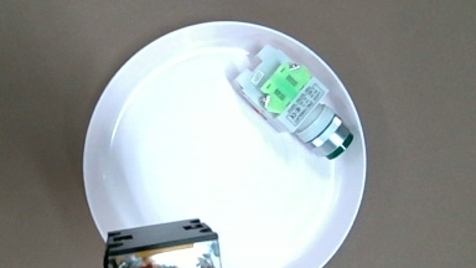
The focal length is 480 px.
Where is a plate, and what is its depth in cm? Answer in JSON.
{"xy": [176, 148], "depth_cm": 32.0}
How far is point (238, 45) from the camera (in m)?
0.32
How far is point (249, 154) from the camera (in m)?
0.33
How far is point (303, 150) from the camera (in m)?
0.33
